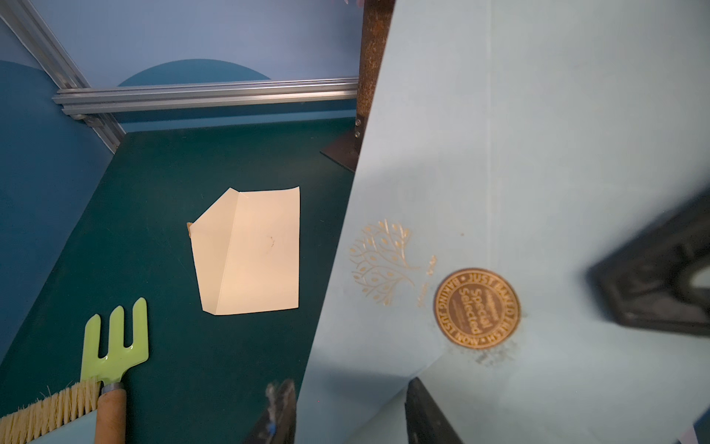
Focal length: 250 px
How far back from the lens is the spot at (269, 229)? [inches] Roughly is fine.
16 in

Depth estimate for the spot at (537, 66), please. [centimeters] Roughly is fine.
10 cm

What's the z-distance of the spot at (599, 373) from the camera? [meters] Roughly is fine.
0.08 m

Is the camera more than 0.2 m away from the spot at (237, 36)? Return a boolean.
true

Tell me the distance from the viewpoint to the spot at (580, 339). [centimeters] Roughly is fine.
8 cm

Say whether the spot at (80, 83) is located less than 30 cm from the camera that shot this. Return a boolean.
false

